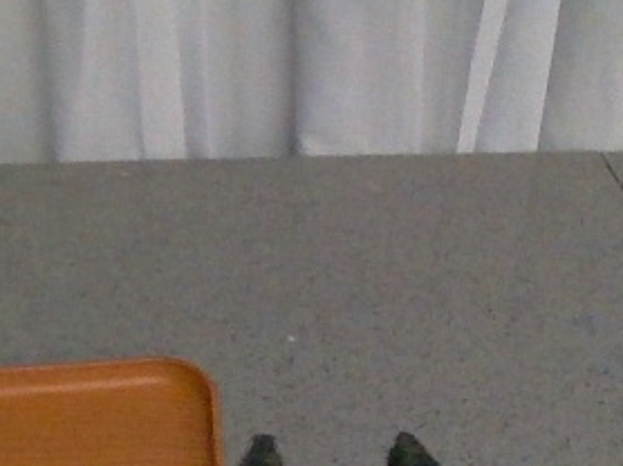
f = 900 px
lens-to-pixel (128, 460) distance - 41.7 centimetres
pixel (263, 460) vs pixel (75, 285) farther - pixel (75, 285)
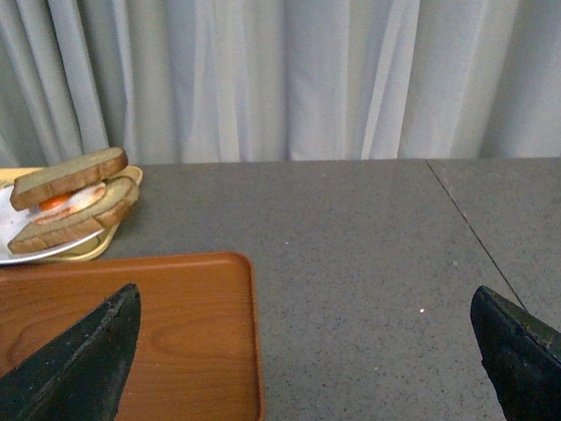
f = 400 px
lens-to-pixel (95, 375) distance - 7.8 centimetres
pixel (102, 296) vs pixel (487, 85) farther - pixel (487, 85)
